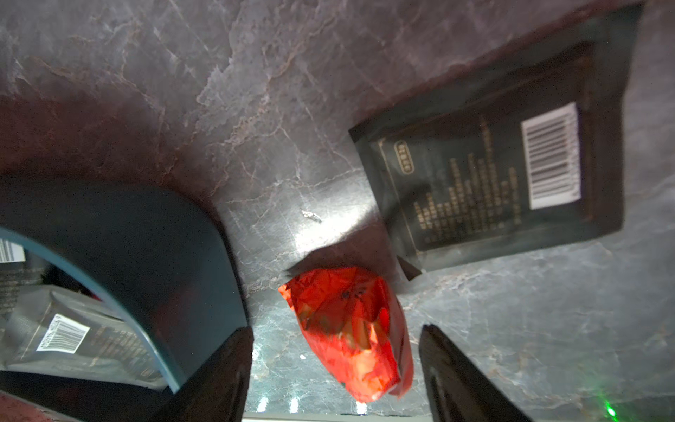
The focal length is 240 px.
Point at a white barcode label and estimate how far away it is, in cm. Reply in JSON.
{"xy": [552, 129], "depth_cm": 8.5}
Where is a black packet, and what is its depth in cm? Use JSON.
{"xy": [476, 197], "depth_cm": 10.0}
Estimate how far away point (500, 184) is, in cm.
9.5
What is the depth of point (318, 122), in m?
0.106
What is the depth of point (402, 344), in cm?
10.3
